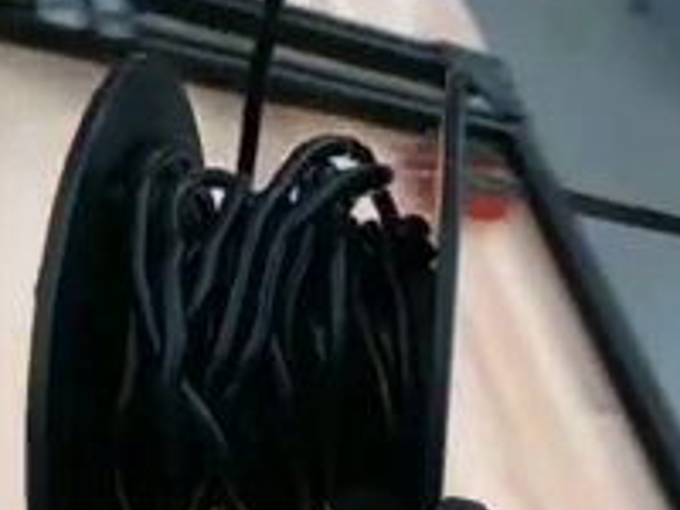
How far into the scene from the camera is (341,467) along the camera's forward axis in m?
0.121

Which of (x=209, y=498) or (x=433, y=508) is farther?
(x=209, y=498)

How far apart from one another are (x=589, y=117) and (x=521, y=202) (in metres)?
2.108

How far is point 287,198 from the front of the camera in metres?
0.131

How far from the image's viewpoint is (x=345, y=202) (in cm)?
13.2

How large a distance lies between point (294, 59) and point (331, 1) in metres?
0.102

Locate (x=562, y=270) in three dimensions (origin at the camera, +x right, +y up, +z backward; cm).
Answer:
(14.2, -1.1, -70.8)

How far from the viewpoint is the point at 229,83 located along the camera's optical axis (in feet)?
2.107

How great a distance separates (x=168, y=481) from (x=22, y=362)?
349 millimetres

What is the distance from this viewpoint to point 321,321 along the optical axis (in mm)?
124

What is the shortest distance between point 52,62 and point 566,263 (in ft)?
1.107

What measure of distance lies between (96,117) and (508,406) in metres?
0.495

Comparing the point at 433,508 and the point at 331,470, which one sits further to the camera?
the point at 331,470

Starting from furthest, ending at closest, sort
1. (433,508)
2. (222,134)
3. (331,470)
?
1. (222,134)
2. (331,470)
3. (433,508)

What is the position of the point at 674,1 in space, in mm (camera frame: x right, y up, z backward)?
(1042, 782, -3530)

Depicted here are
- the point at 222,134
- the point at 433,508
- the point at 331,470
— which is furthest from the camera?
the point at 222,134

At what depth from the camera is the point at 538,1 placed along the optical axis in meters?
3.025

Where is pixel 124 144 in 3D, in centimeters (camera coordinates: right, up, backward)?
(-2.5, 1.3, -12.9)

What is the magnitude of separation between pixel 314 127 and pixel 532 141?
0.565 ft

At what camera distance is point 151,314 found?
122mm

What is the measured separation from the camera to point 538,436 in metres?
0.593

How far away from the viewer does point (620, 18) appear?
127.84 inches
